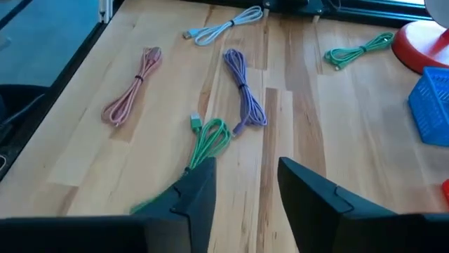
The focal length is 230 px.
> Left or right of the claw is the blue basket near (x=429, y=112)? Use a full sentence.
Relative to my fingers, the blue basket near (x=429, y=112) is on my right.
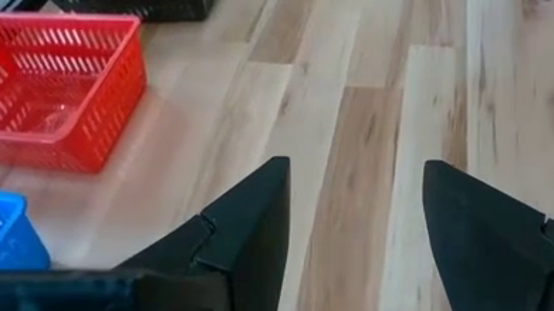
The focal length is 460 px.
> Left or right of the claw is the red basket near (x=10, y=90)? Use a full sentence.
Relative to my fingers, the red basket near (x=10, y=90) is on my left.
